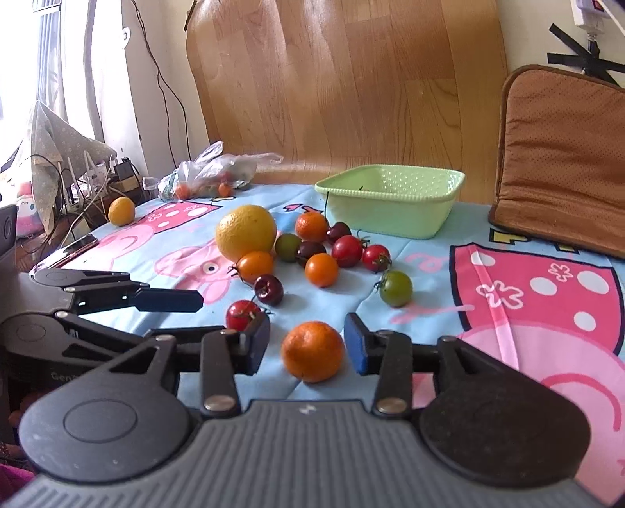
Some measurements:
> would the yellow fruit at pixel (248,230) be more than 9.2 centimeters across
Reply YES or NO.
NO
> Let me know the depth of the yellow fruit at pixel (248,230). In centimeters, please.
28.2
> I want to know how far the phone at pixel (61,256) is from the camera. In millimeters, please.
440
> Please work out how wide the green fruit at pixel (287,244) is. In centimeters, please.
2.5
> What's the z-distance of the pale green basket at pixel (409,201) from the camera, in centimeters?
27.8
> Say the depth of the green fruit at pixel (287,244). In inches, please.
11.7
